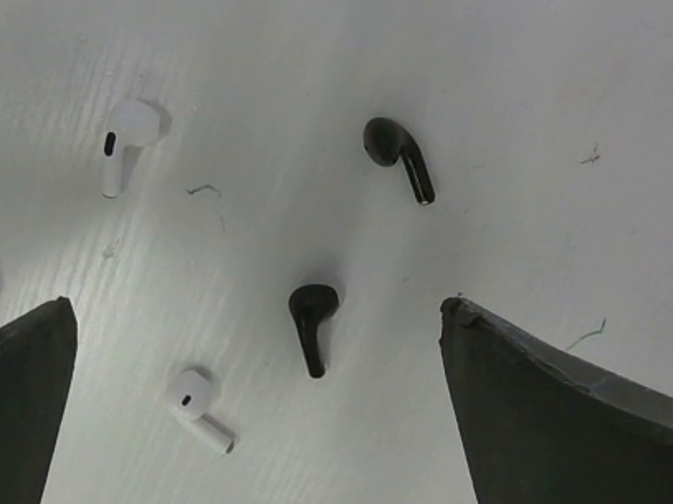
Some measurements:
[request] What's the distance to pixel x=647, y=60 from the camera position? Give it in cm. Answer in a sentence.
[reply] The depth at pixel x=647, y=60 is 20.6 cm.
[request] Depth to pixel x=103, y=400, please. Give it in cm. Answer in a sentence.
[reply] The estimated depth of pixel x=103, y=400 from the camera is 22.2 cm.
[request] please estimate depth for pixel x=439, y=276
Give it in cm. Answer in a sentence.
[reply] Pixel x=439, y=276 sits 21.7 cm from the camera.
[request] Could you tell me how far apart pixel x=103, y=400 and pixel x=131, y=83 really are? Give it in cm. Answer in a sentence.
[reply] The actual distance between pixel x=103, y=400 and pixel x=131, y=83 is close to 11.1 cm.
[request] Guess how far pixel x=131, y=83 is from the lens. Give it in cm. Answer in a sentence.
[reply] Along the camera's viewing axis, pixel x=131, y=83 is 20.2 cm out.
